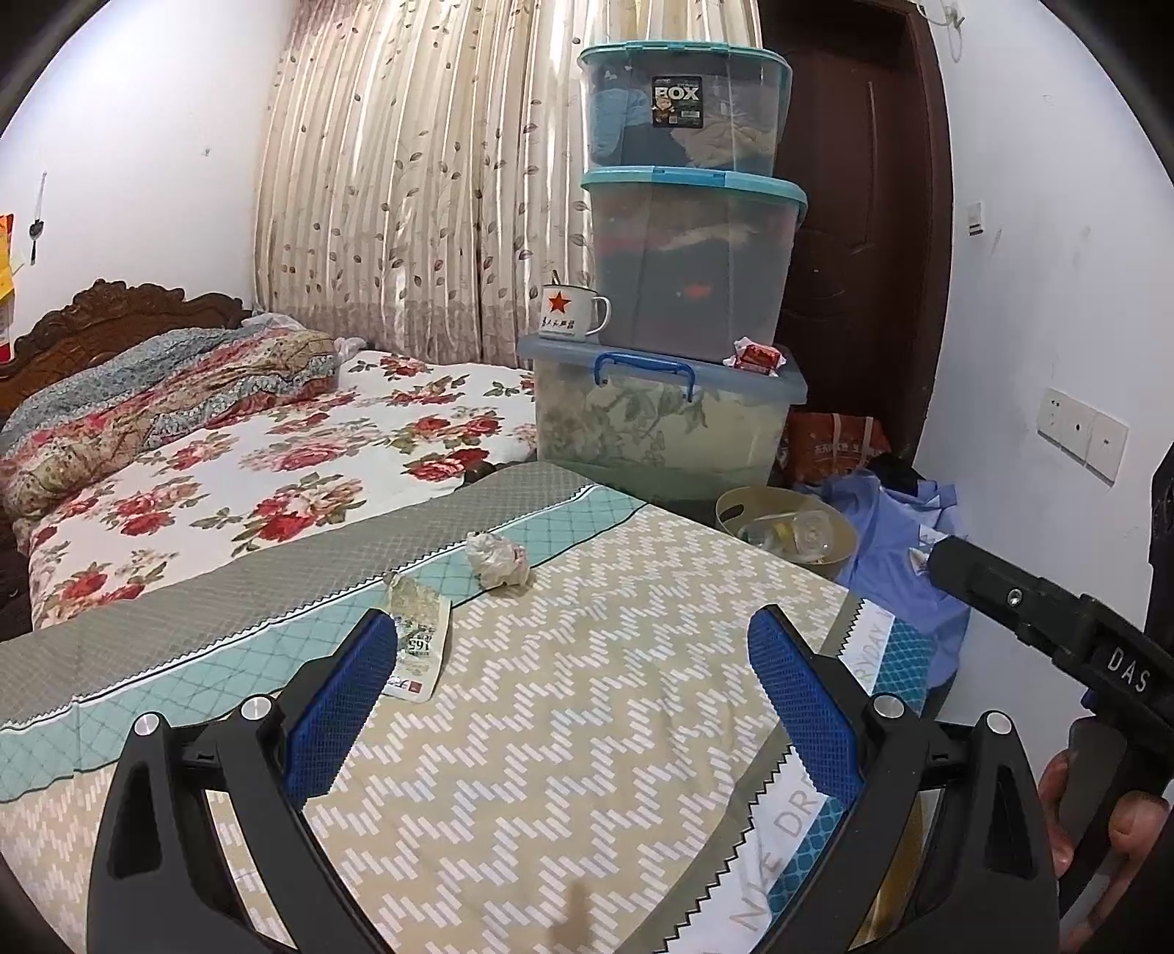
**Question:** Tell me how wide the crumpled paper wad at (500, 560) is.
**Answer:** 5.4 centimeters.

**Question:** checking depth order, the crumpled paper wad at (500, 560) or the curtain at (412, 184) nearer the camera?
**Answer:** The crumpled paper wad.

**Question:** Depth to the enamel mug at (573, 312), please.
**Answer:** 67.6 centimeters.

